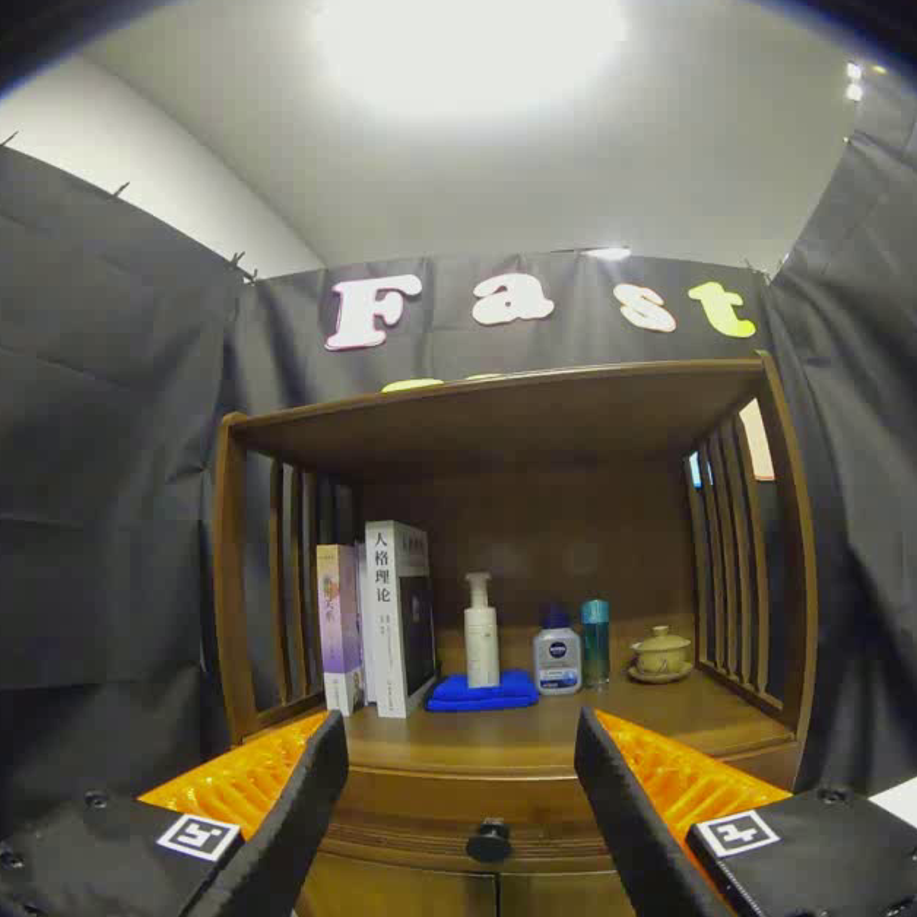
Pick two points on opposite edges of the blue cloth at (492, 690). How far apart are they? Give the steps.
Actual size ~ 12.8 cm
Opposite edges: (430, 695), (535, 687)
Apparent size = sqrt((535 - 430)**2 + (695 - 687)**2) = 105 px
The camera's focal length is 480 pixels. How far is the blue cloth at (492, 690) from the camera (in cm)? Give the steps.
Distance = focal length * actual size / apparent size = 480 * 12.8 / 105 = 58.5 cm
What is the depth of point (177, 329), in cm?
103.8
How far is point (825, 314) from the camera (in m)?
1.036
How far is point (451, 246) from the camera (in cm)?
211.0
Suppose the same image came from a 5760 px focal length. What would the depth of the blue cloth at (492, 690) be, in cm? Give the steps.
Distance = focal length * actual size / apparent size = 5760 * 12.8 / 105 = 702.2 cm
